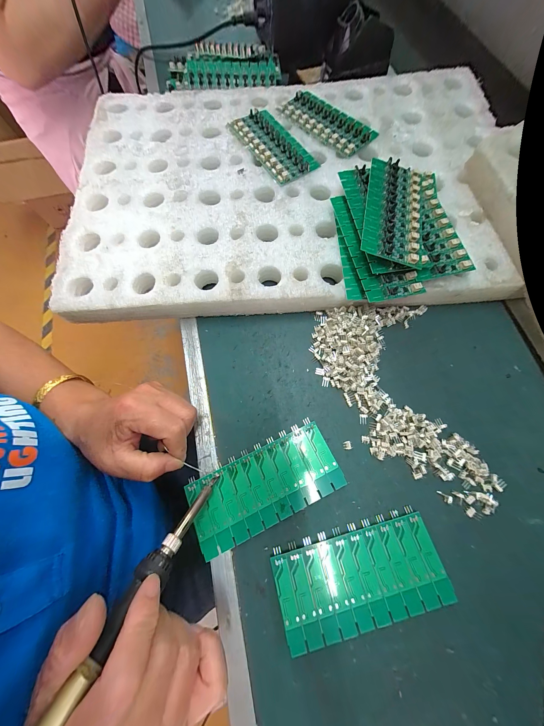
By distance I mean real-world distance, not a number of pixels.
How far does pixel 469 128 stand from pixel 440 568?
1.683 feet

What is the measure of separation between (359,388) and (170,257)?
25.4 cm

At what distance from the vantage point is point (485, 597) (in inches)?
7.90

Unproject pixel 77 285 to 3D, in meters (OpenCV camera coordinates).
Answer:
(-0.218, -0.086, 0.264)

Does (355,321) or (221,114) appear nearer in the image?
(355,321)

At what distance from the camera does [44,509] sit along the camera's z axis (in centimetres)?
17.7

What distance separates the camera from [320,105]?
1.118 ft

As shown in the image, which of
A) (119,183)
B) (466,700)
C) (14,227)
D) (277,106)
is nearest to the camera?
(466,700)

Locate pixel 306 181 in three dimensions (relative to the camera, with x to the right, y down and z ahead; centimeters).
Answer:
(4.4, -23.2, 30.3)

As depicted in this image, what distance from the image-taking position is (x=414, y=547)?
205 mm

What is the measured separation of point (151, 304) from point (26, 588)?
0.233m

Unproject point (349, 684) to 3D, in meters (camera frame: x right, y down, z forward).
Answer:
(0.061, 0.254, 0.187)

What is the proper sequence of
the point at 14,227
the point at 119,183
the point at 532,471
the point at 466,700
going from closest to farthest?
1. the point at 466,700
2. the point at 532,471
3. the point at 119,183
4. the point at 14,227

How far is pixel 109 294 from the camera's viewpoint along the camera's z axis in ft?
0.847

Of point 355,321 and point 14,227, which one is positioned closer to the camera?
point 355,321

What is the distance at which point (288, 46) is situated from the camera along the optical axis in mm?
414

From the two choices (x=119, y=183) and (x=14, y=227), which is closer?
(x=119, y=183)

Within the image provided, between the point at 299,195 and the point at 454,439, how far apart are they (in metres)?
0.325

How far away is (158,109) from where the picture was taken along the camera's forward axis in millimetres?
345

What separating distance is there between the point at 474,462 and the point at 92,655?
314 mm

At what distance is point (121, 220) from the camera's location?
0.938 feet

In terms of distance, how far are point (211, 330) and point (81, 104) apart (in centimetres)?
72.1

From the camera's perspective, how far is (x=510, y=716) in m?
0.177
